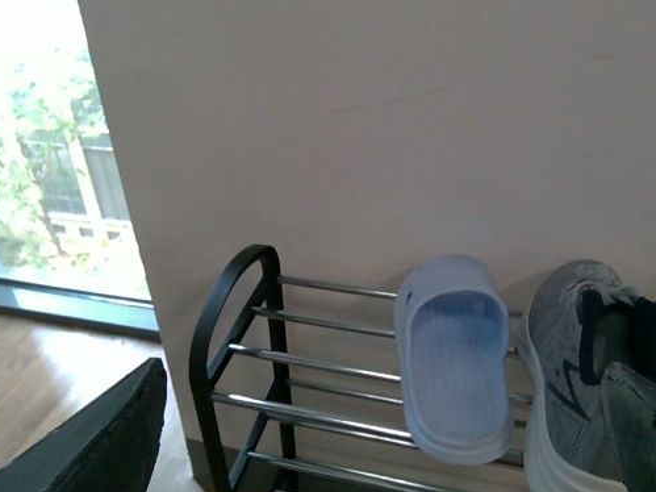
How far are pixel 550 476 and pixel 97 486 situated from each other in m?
0.338

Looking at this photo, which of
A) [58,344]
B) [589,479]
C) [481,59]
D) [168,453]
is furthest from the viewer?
[58,344]

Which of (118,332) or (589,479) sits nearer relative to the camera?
(589,479)

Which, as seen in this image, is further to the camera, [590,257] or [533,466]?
[590,257]

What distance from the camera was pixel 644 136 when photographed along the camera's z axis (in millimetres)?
459

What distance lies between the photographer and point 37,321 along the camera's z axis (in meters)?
1.395

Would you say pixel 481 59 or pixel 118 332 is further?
pixel 118 332

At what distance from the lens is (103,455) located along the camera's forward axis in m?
0.076

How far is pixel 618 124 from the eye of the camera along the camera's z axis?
458 mm

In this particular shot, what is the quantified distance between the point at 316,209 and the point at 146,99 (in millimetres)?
209

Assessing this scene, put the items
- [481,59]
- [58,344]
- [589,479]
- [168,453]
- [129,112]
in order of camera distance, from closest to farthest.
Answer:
[589,479] < [481,59] < [129,112] < [168,453] < [58,344]

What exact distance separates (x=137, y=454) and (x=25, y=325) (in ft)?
4.961

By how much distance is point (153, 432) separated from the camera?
9.2cm

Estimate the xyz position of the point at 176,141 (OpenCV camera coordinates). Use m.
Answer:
(-0.161, -0.112, 0.566)

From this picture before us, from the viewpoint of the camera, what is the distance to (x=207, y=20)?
49.2 centimetres

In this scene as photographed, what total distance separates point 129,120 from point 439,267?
1.188ft

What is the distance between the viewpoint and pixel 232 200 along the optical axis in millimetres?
587

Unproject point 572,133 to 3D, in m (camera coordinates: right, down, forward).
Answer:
(0.222, -0.102, 0.471)

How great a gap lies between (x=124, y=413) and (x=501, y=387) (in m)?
0.390

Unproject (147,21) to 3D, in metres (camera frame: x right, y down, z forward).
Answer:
(-0.172, -0.214, 0.505)

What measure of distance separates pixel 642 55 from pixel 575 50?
5.4 cm

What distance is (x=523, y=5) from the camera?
430 millimetres

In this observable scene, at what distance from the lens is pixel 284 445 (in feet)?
2.417
